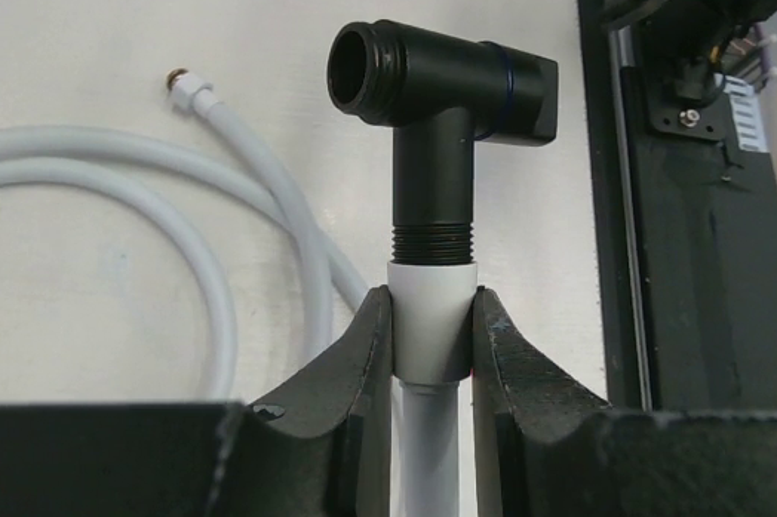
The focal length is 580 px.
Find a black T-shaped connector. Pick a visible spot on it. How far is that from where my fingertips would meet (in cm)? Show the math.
Where the fingertips would meet: at (437, 302), depth ≈ 14.9 cm
Black T-shaped connector: at (448, 94), depth ≈ 13.9 cm
Forward = object depth - fingertip depth = 13.9 - 14.9 = -1.0 cm
Right of the fingertips ≈ 0.3 cm
Down from the fingertips ≈ -5.1 cm
Straight-line distance = √(forward² + right² + down²) = √((-1.0)² + 0.3² + (-5.1)²) = 5.2 cm
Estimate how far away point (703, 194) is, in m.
0.452
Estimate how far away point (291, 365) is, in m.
0.334
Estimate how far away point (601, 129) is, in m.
0.456
